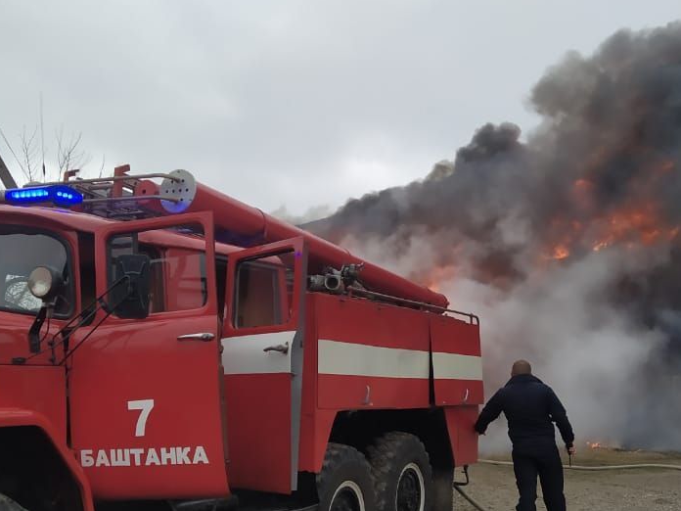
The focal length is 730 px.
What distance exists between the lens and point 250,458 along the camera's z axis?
5.14 m

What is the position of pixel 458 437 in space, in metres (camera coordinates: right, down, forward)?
(1.33, 2.04, 8.04)

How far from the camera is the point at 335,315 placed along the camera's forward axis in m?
5.65

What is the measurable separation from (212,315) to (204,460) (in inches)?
33.9

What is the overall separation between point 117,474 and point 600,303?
2007cm

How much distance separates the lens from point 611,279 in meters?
22.3

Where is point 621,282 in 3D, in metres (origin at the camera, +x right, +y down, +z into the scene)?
(8.77, 0.85, 22.54)

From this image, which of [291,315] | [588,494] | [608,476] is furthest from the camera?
[608,476]

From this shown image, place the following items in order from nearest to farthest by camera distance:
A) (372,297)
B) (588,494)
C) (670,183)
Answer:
(372,297)
(588,494)
(670,183)

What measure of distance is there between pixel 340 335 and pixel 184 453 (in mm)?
1823

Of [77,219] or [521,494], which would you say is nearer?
[77,219]

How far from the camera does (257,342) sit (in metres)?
5.22

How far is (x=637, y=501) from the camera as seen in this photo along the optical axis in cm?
964

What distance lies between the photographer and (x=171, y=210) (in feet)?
17.1

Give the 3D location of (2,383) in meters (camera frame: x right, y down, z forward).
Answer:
(-1.74, 0.66, 3.79)

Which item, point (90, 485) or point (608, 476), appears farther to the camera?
point (608, 476)

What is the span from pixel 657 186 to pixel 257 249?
2096 cm

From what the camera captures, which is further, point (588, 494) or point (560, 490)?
point (588, 494)

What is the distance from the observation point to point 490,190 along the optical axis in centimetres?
2505

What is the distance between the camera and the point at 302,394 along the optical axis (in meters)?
5.32

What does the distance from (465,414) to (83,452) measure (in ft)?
16.8

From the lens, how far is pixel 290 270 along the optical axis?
5.75 metres

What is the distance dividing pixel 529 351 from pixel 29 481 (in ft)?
59.2
